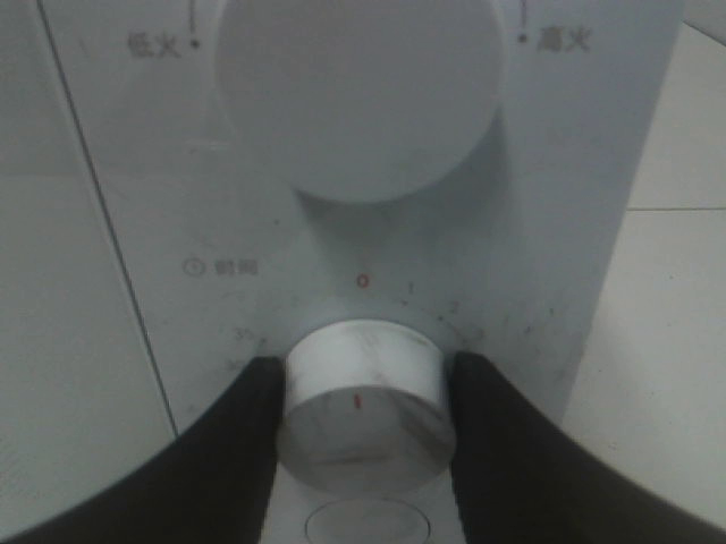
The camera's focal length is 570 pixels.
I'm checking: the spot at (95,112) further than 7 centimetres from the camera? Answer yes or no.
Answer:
yes
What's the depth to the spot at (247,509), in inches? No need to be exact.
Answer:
4 inches
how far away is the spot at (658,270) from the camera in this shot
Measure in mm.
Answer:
342 millimetres
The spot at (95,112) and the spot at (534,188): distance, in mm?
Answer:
73 millimetres
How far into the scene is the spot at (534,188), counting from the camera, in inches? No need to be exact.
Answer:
4 inches
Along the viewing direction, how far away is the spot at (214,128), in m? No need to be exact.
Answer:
0.09 metres
